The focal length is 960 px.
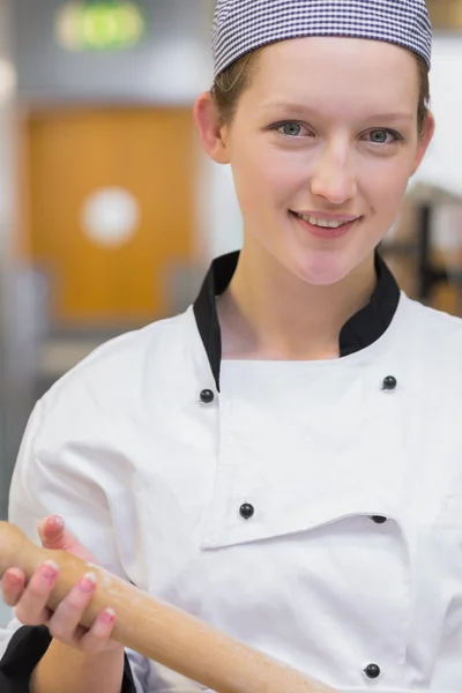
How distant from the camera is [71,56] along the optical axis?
503 cm

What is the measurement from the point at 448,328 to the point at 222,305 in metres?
0.27

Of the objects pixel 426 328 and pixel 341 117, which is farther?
pixel 426 328

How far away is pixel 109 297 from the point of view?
8266 millimetres

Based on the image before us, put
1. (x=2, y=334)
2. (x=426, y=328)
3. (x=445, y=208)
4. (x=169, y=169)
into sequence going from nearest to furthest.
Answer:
(x=426, y=328) < (x=445, y=208) < (x=2, y=334) < (x=169, y=169)

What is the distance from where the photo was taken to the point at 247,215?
1.03 m

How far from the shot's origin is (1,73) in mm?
4945

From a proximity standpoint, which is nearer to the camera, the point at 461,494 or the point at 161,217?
the point at 461,494

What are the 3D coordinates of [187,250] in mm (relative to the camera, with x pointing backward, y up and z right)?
(-8086, 810, -364)

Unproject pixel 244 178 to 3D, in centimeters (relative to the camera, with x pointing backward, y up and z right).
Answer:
(-101, 18, 1)

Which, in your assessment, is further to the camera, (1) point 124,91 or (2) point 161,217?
(2) point 161,217

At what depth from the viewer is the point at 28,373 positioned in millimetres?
5211

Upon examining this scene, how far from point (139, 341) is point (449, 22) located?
256 cm

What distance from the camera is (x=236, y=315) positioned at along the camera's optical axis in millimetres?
1165

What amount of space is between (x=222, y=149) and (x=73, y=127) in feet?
23.2

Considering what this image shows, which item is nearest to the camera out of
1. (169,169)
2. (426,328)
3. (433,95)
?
(426,328)

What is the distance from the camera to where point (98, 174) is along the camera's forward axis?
7.81m

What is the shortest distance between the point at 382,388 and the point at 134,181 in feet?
22.9

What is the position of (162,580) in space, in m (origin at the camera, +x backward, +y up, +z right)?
(-1.02, -0.25, -0.07)

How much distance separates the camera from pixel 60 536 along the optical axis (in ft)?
3.03

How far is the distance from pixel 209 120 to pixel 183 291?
4.53m

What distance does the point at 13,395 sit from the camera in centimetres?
492

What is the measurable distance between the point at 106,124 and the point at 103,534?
23.6ft
